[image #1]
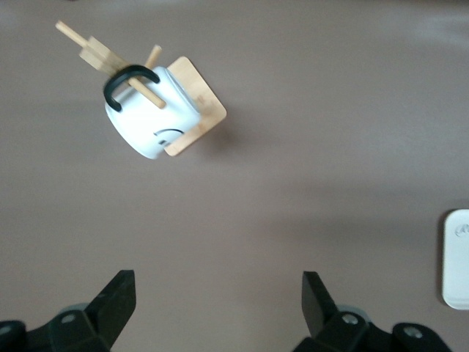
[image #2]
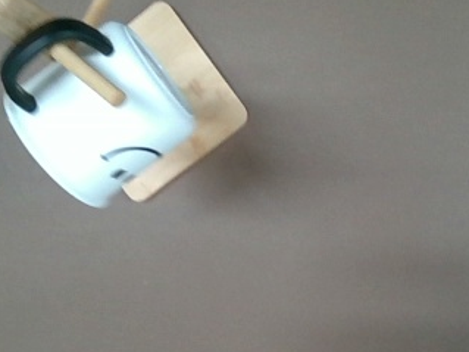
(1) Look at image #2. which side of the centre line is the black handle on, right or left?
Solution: left
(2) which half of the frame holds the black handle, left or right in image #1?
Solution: left
